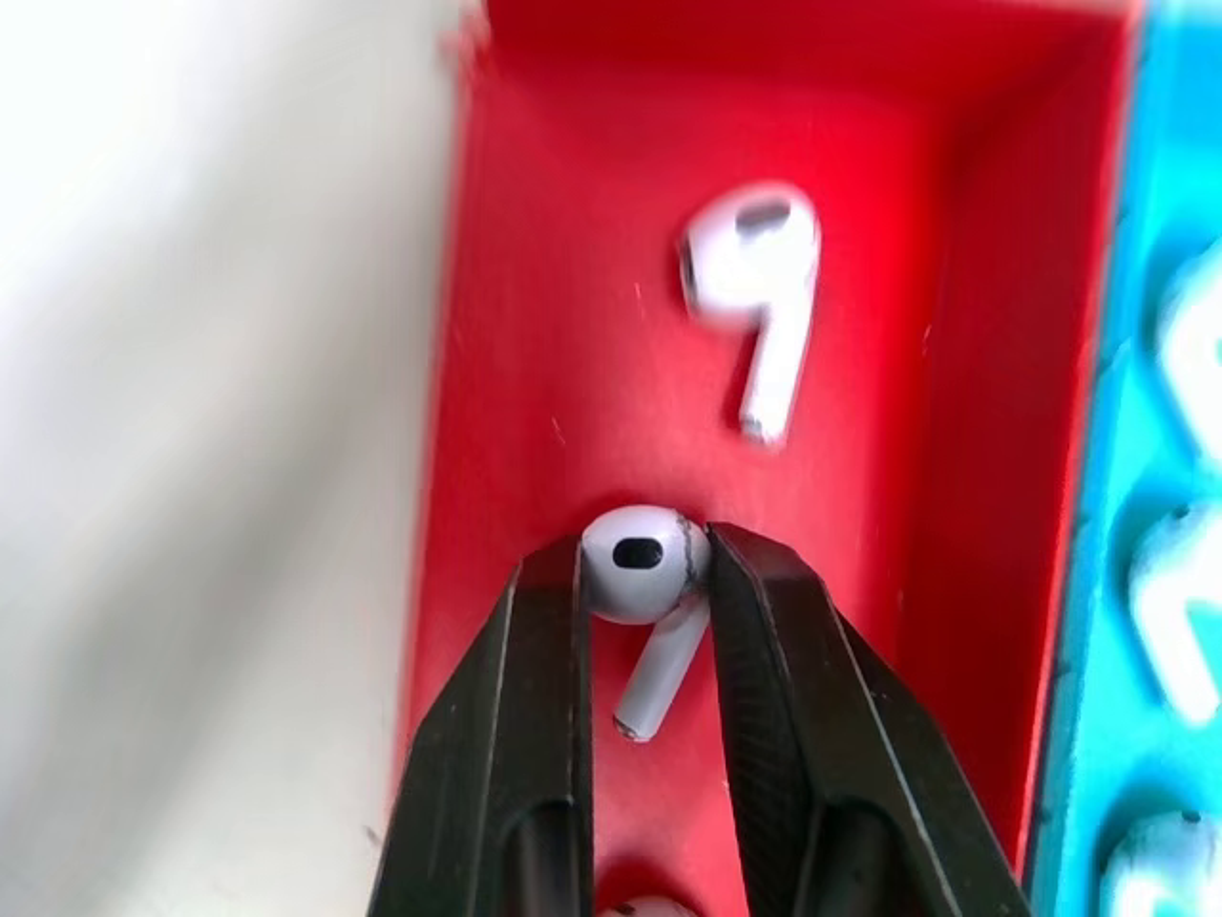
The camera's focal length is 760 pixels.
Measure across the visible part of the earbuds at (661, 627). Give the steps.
Physical size ≈ 2.6 cm
Endpoints: (636, 506), (675, 695)
Apparent size = sqrt((675 - 636)^2 + (695 - 506)^2) = 193 px
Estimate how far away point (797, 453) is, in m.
0.112
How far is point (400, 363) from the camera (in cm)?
10.8
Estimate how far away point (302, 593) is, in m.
0.110
